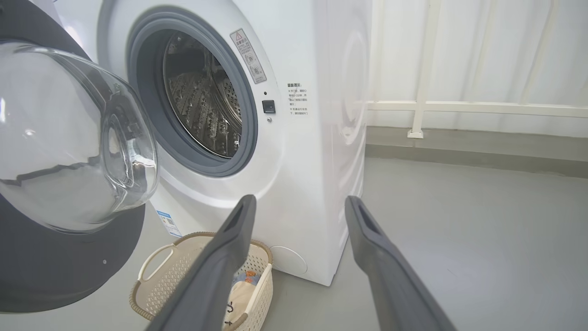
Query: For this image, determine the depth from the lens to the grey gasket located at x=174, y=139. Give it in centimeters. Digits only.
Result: 57.9
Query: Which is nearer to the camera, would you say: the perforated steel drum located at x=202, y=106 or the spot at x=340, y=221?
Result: spot at x=340, y=221
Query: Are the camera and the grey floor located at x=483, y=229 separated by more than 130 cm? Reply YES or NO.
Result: NO.
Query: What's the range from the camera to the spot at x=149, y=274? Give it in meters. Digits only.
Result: 0.531
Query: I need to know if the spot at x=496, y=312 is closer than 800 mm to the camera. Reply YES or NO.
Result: YES.
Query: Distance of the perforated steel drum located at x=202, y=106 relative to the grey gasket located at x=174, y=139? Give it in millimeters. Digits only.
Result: 232
